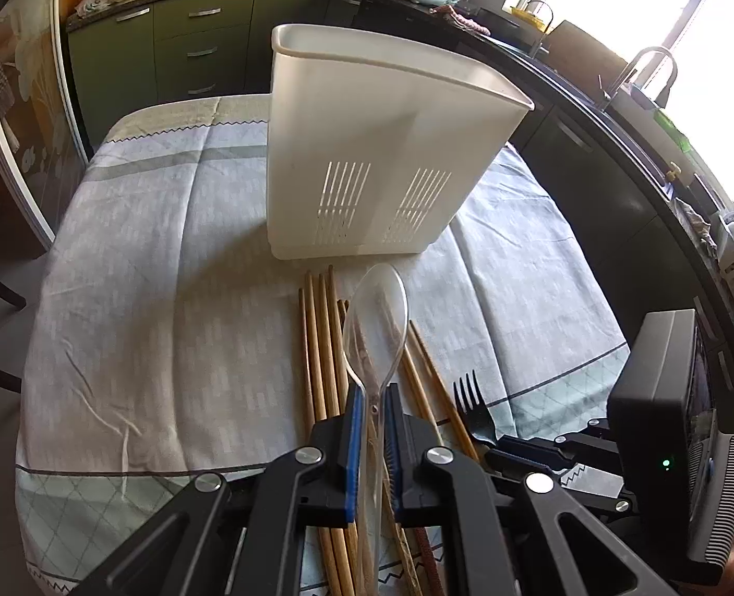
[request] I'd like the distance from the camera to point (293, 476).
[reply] 69mm
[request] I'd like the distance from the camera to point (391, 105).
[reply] 135mm
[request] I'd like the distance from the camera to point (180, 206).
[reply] 241mm
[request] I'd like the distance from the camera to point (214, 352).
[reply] 193mm
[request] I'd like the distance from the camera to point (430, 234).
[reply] 251mm
